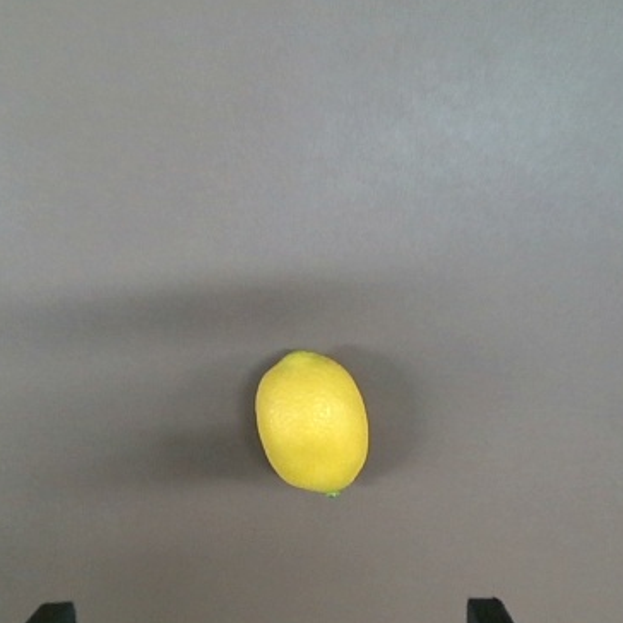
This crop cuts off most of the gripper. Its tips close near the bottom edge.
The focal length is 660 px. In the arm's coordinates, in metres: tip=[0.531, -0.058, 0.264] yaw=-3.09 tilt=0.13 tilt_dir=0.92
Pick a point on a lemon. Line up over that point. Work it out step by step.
Lemon: at (310, 411)
Spot straight below the gripper: (325, 390)
Offset right in the picture ~ -0.009 m
Offset up in the picture ~ -0.012 m
Picture right, in the arm's axes = (cos(yaw), sin(yaw)) = (cos(-3.09), sin(-3.09)) = (-0.999, -0.052)
Picture up, in the arm's axes = (-sin(yaw), cos(yaw)) = (0.052, -0.999)
Move = offset right * picture right + offset up * picture up = -0.009 * (-0.999, -0.052) + (-0.012) * (0.052, -0.999) = (0.008, 0.012) m
Target = tip + move = (0.531, -0.058) + (0.008, 0.012) = (0.539, -0.046) m
Distance to move = sqrt(0.008**2 + 0.012**2) = 0.014 m
Lined up to begin with (within 0.02 m)? 0.014 < 0.02, so yes
